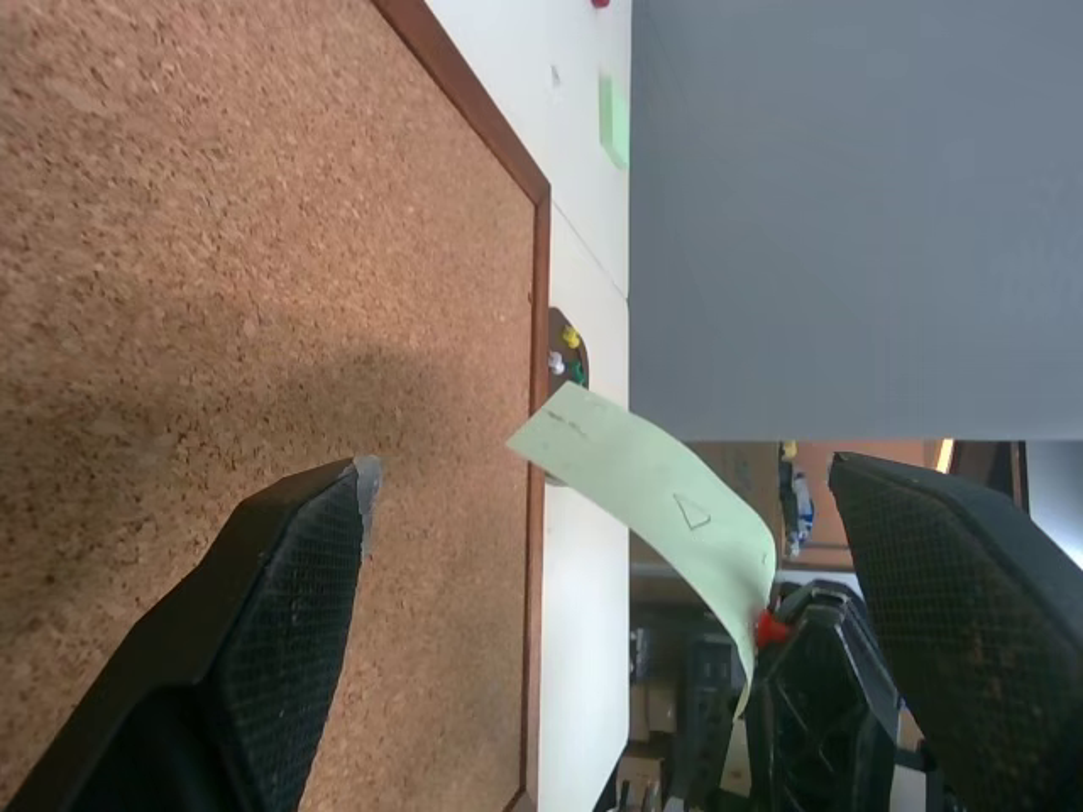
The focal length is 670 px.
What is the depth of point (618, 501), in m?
0.133
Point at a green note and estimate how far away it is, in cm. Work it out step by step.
Pixel: (652, 491)
Opposite edges: (558, 388), (753, 626)
Size in the image = sqrt((753 - 558)^2 + (626 - 388)^2) = 308 px
Actual size ≈ 6.6 cm
Depth = focal length * actual size / size in the image = 670 * 6.6 / 308 = 14.4 cm
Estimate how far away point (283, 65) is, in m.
0.142
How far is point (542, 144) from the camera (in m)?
0.363
